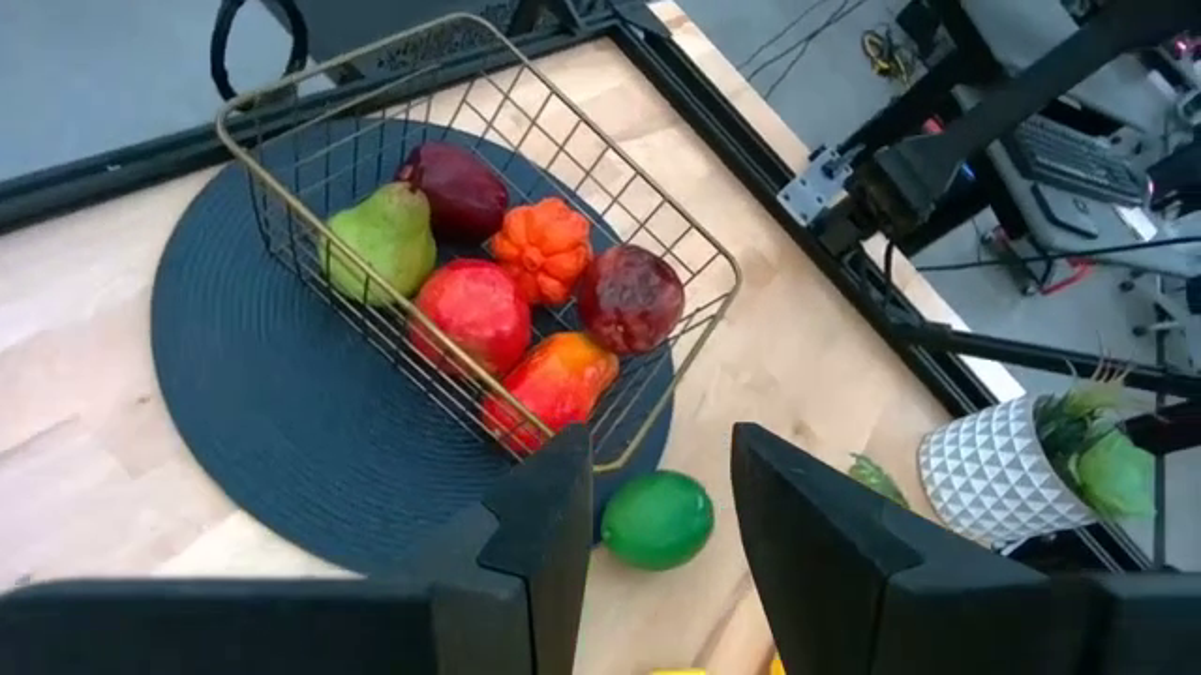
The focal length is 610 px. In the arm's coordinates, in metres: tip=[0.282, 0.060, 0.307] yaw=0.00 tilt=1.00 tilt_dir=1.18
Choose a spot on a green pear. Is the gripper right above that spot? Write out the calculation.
Green pear: at (381, 239)
Going straight down, the gripper lands at: (347, 624)
Offset right in the image ≈ -0.036 m (as if seen from straight overhead; perspective puts the point's pixel right of the landing spot)
Offset up in the image ≈ 0.214 m
Image right, in the arm's axes = (cos(yaw), sin(yaw)) = (cos(0.00), sin(0.00)) = (1.000, 0.000)
Image up, in the arm's axes = (-sin(yaw), cos(yaw)) = (0.000, 1.000)
Move = offset right * image right + offset up * image up = -0.036 * (1.000, 0.000) + 0.214 * (0.000, 1.000) = (-0.036, 0.214) m
Goal = tip + move = (0.282, 0.060) + (-0.036, 0.214) = (0.246, 0.274) m
Distance to move = sqrt((-0.036)^2 + 0.214^2) = 0.217 m
Lined up (within 0.02 m)? 0.217 >= 0.02, so no
